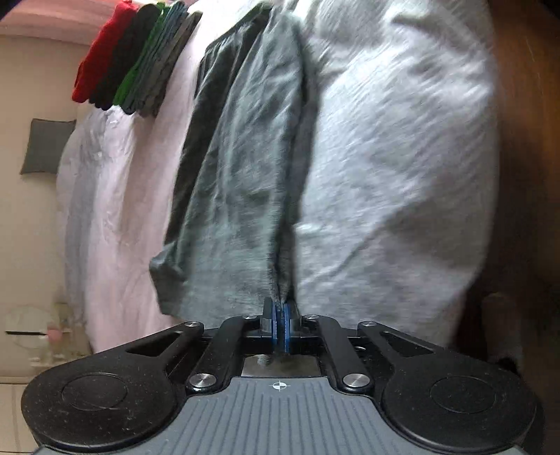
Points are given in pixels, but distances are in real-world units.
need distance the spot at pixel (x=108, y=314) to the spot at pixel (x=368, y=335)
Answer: I'd say 870 mm.
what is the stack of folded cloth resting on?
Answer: The folded stack is on the pale sheet.
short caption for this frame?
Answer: Gripper over dark garment on pale bedding
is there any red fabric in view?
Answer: Yes, there's a piece of red fabric near the top left.
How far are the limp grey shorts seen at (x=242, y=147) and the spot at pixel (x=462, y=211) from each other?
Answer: Estimated: 178 mm.
